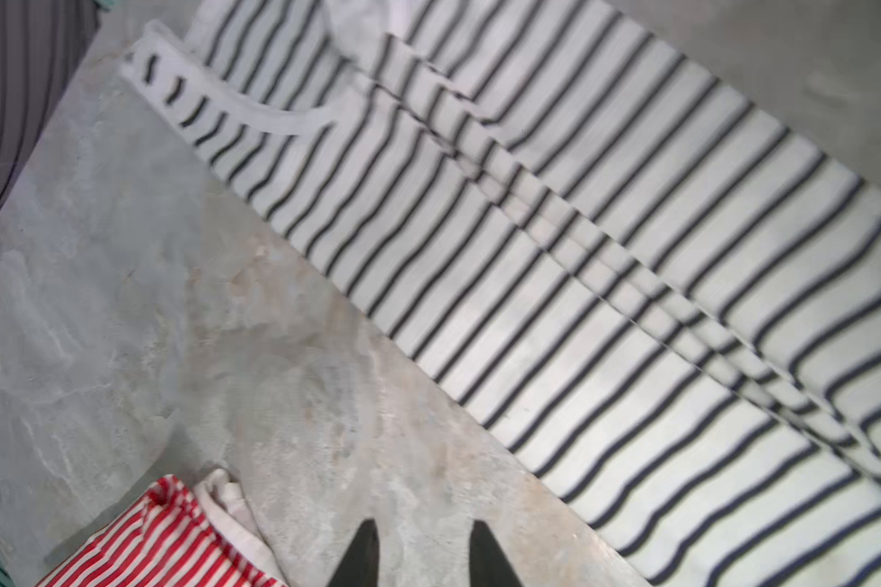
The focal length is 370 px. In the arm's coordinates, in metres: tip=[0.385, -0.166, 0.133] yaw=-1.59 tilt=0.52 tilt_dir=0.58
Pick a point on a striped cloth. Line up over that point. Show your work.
Striped cloth: at (659, 291)
Going straight down, the gripper lands at: (483, 406)
Error right in the image: about 0.089 m
Error up in the image: about 0.062 m
Image right, in the arm's axes = (cos(yaw), sin(yaw)) = (cos(-1.59), sin(-1.59)) = (-0.019, -1.000)
Image up, in the arm's axes = (-sin(yaw), cos(yaw)) = (1.000, -0.019)
Move = error right * image right + error up * image up = 0.089 * (-0.019, -1.000) + 0.062 * (1.000, -0.019) = (0.060, -0.090) m
New position = tip + move = (0.385, -0.166) + (0.060, -0.090) = (0.445, -0.256) m
Distance to move = sqrt(0.060^2 + (-0.090)^2) = 0.108 m
Lined up to begin with (within 0.02 m)? 0.108 >= 0.02, so no
